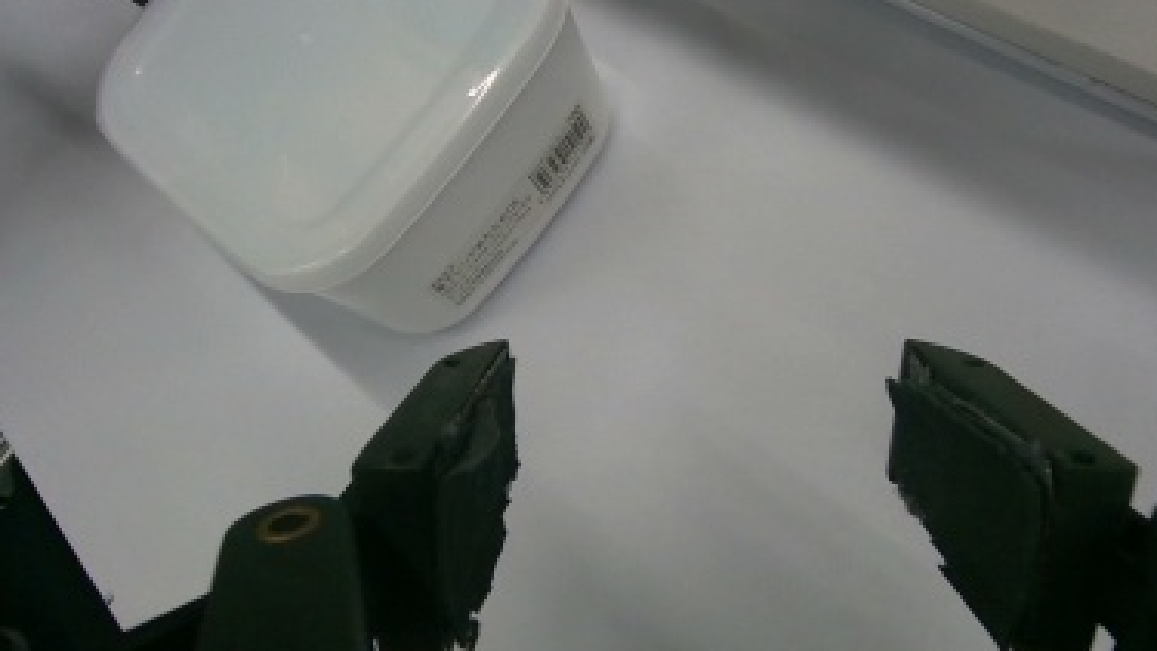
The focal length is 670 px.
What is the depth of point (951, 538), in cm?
8.5
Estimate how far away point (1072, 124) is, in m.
0.185
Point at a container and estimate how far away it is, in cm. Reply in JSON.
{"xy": [350, 134], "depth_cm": 16.6}
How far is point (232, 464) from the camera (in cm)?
22.6
